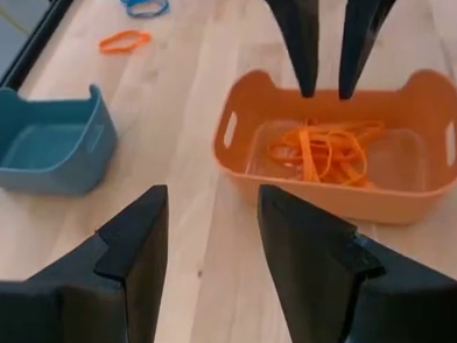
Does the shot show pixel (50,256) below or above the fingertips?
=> below
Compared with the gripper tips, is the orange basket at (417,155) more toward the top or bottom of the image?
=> top
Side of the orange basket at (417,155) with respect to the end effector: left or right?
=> right
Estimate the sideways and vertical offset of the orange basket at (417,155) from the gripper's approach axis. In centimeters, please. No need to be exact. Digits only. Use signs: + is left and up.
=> [-17, -5]
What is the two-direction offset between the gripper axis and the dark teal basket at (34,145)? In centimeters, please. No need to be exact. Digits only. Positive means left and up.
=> [17, -9]
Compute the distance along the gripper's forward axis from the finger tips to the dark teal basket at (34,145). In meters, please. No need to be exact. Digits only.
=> 0.30
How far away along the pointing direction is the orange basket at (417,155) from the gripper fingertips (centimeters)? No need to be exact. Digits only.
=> 16
